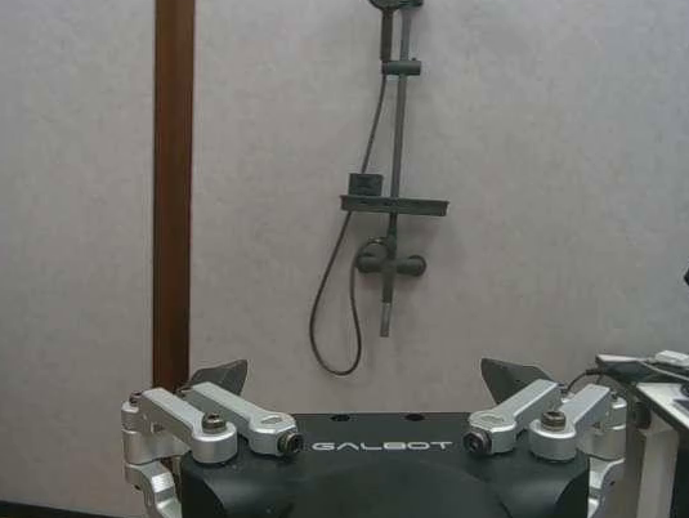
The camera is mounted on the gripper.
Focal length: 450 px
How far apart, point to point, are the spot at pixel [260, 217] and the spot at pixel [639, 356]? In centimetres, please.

Close to 115 cm.

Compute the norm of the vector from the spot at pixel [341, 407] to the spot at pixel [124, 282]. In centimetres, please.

approx 77 cm

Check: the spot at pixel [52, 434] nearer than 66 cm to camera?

Nope

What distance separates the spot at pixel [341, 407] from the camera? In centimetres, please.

The camera is 138 cm from the spot at pixel [341, 407].

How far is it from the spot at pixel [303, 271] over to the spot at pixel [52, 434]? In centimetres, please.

approx 100 cm

